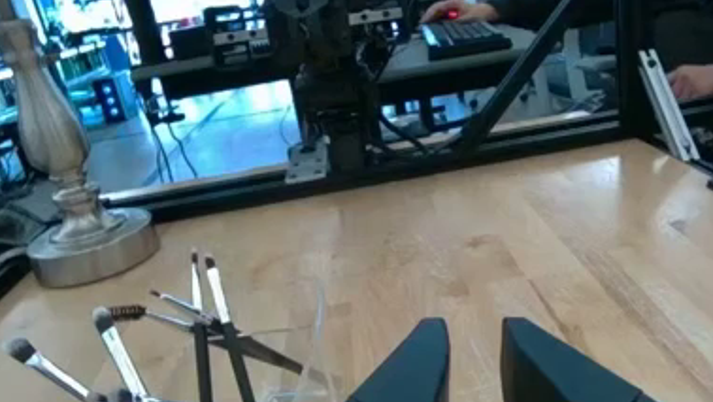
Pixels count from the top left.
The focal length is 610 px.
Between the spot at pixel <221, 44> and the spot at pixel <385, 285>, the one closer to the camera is the spot at pixel <385, 285>.
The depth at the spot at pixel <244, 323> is 0.489 metres.
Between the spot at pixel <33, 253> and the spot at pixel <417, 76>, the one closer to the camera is the spot at pixel <33, 253>.
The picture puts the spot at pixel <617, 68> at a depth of 0.710 metres.
